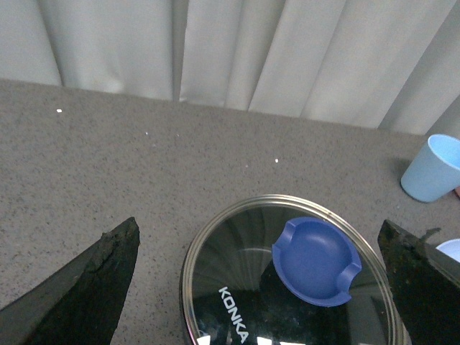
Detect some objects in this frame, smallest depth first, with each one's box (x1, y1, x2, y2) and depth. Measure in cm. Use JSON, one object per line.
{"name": "blue bowl", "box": [272, 217, 362, 307], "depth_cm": 19.1}
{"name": "light blue cup", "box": [400, 134, 460, 203], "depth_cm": 40.3}
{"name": "white curtain", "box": [0, 0, 460, 137], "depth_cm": 46.3}

